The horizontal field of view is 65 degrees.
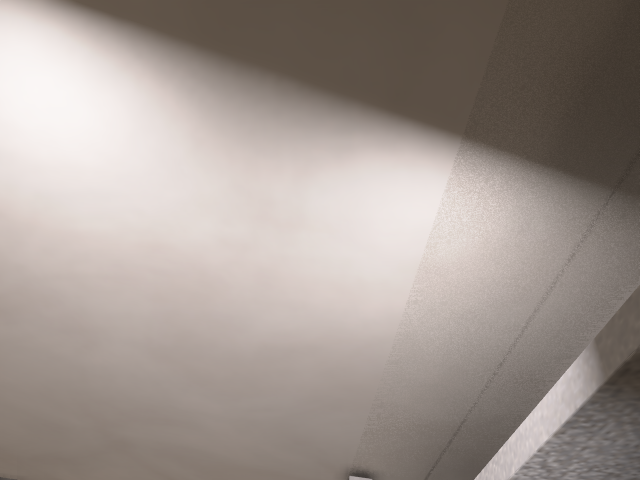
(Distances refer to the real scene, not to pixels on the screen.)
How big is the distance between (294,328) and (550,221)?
454 millimetres

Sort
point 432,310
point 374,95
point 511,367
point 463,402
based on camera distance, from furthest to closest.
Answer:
point 463,402 > point 511,367 > point 432,310 > point 374,95

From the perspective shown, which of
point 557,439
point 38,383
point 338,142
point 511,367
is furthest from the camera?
point 38,383

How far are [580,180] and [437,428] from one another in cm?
69.8

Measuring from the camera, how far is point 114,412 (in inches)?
48.38

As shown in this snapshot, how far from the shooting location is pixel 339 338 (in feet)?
2.945

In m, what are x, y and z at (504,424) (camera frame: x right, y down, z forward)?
(0.387, 0.387, 1.059)

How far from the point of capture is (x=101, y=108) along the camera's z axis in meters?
0.605

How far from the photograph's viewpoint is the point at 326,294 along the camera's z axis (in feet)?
2.666

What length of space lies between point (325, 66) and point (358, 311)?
429 millimetres

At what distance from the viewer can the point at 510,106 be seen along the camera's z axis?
0.546 m

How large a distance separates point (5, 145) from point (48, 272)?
10.39 inches

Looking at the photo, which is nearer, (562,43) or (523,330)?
(562,43)

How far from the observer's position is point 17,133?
25.44 inches

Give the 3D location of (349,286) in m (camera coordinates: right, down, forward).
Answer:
(0.046, 0.073, 0.792)

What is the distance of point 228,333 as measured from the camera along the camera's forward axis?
925mm

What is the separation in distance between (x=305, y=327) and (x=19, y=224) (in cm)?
48.2

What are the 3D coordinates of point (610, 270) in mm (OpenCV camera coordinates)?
(406, 43, 706)

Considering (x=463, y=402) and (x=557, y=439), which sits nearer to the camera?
(x=557, y=439)

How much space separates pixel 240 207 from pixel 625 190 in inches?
19.13

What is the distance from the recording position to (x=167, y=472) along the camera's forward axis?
4.901 ft

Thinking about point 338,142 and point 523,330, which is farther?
point 523,330

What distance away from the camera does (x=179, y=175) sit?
2.188 feet
